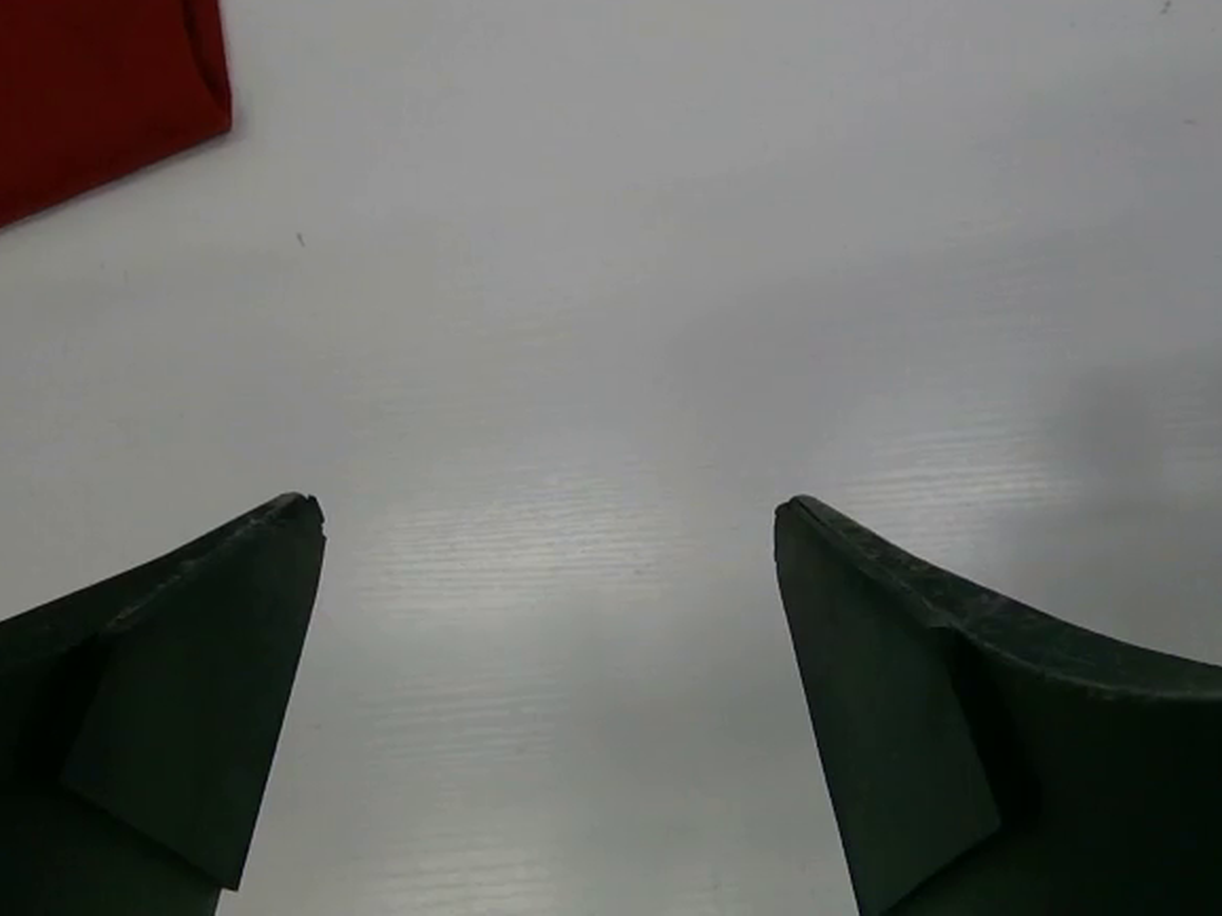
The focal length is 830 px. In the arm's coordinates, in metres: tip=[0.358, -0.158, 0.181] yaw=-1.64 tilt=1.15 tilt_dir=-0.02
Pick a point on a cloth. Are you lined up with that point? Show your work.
Cloth: pixel (62, 45)
Where the gripper would land if lowered straight down: (615, 577)
Gap right in the picture ≈ -0.238 m
Gap up in the picture ≈ 0.232 m
Picture right, in the arm's axes = (cos(yaw), sin(yaw)) = (cos(-1.64), sin(-1.64)) = (-0.069, -0.998)
Picture up, in the arm's axes = (-sin(yaw), cos(yaw)) = (0.998, -0.069)
Move = gap right × picture right + gap up × picture up = -0.238 × (-0.069, -0.998) + 0.232 × (0.998, -0.069) = (0.248, 0.222) m
New position = tip + move = (0.358, -0.158) + (0.248, 0.222) = (0.606, 0.064) m
Length of the move = √(0.248² + 0.222²) = 0.333 m
Lined up (within 0.02 m)? 0.333 ≥ 0.02, so no
